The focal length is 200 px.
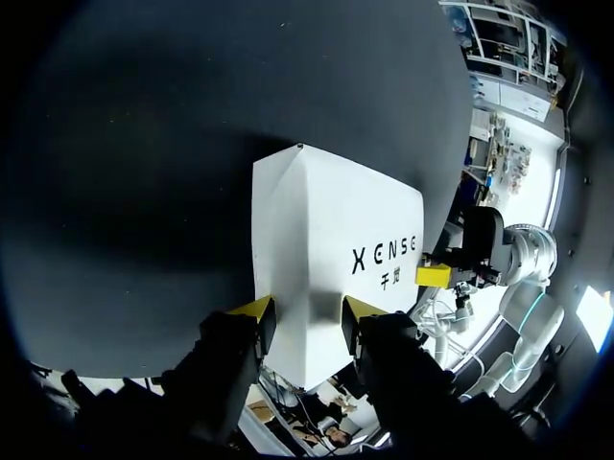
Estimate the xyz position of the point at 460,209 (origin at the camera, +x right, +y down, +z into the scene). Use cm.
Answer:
(285.3, -30.0, 301.9)

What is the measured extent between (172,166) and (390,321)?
0.14 metres

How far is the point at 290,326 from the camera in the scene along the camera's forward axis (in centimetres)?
11.2

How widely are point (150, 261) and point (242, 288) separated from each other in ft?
0.27

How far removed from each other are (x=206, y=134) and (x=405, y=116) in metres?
0.22

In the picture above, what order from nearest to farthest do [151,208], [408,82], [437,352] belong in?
[151,208] → [408,82] → [437,352]

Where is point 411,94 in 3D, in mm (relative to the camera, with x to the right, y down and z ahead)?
(131, -168, 195)

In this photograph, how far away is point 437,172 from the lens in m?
0.35

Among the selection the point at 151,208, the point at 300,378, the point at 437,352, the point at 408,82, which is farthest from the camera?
the point at 437,352

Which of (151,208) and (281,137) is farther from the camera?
(281,137)

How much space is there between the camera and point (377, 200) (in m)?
0.15

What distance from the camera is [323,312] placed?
11.4 centimetres

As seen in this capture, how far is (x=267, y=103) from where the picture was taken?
110 mm

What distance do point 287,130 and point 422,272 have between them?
25.8 cm

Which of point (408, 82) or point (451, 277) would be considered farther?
point (451, 277)

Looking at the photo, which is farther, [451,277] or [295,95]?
[451,277]

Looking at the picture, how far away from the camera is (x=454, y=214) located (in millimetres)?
3050

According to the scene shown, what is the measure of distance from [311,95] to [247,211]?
0.10 meters

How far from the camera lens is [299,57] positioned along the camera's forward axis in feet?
0.34

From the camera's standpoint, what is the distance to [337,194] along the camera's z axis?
0.11 metres

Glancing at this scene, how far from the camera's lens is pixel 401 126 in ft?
0.68

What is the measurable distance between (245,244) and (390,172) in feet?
0.61

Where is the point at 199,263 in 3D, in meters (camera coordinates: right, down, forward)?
(-0.077, 0.026, 0.125)
